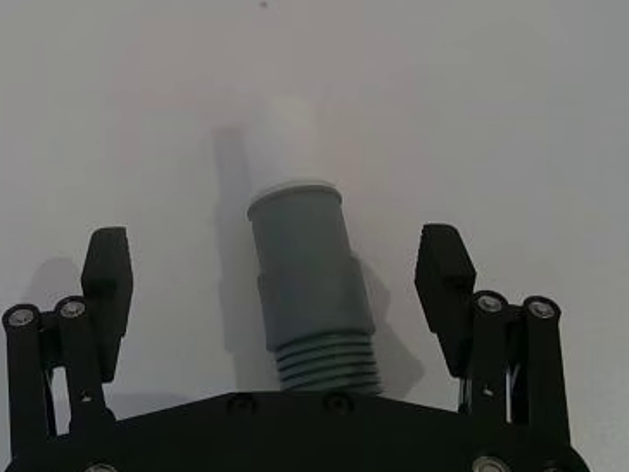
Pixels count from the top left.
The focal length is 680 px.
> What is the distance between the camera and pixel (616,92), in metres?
0.249 m
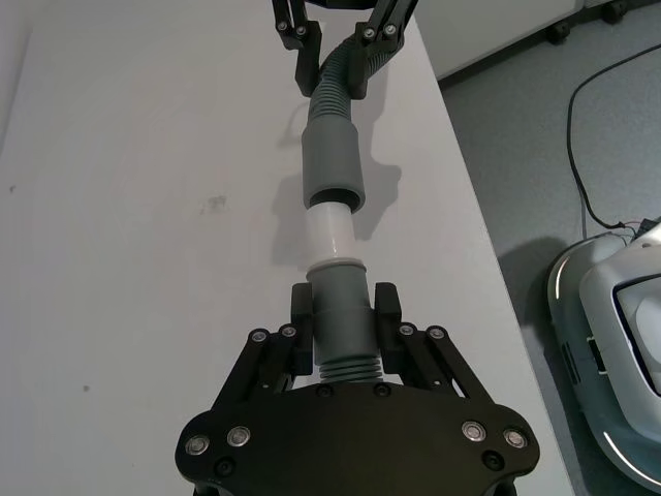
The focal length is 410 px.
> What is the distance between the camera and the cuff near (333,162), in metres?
0.185 m
